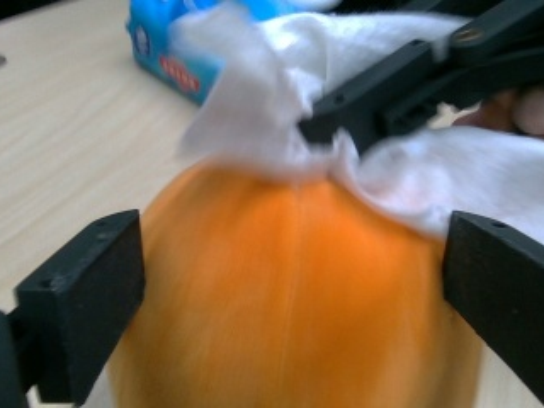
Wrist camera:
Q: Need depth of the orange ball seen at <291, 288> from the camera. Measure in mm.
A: 90 millimeters
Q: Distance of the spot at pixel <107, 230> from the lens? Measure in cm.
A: 8 centimeters
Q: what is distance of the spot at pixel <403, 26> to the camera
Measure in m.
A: 0.10 meters
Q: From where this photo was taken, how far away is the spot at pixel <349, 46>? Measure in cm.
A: 9 centimeters
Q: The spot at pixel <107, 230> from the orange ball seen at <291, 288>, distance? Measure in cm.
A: 4 centimeters
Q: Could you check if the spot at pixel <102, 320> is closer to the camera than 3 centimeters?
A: Nope
